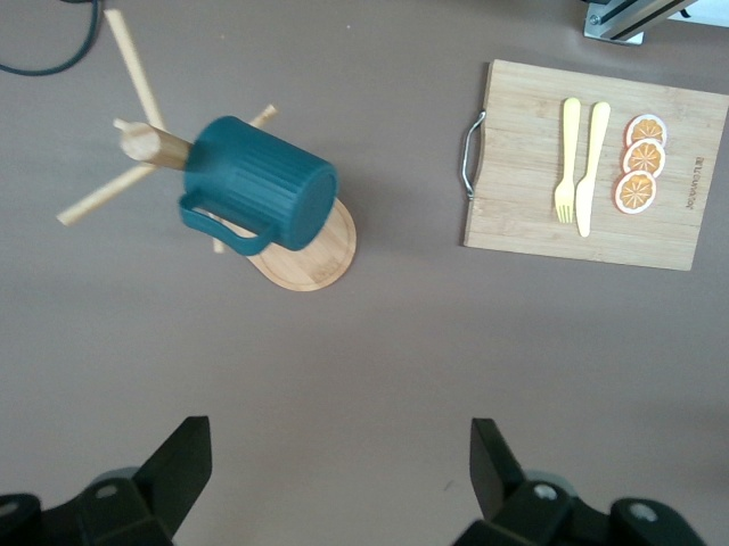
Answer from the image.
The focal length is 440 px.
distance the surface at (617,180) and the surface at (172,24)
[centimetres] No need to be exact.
About 61 centimeters, straight-line.
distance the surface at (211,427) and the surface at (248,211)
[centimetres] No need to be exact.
About 41 centimeters, straight-line.
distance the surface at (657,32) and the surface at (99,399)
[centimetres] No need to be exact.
About 90 centimeters, straight-line.
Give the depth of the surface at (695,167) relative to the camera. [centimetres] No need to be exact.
Maybe 60 centimeters.
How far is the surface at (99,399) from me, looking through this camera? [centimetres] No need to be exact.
The camera is 60 centimeters from the surface at (99,399).
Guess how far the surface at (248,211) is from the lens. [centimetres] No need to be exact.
Roughly 33 centimeters from the viewpoint.
